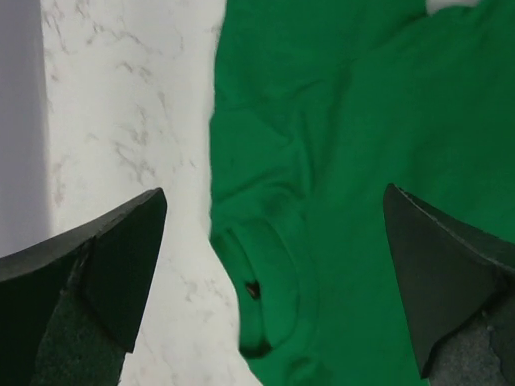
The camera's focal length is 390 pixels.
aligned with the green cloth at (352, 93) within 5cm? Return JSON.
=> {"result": false}
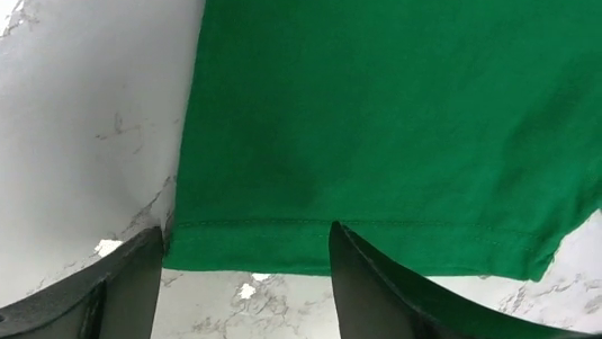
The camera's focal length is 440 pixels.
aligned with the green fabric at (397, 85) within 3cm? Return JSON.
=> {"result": false}
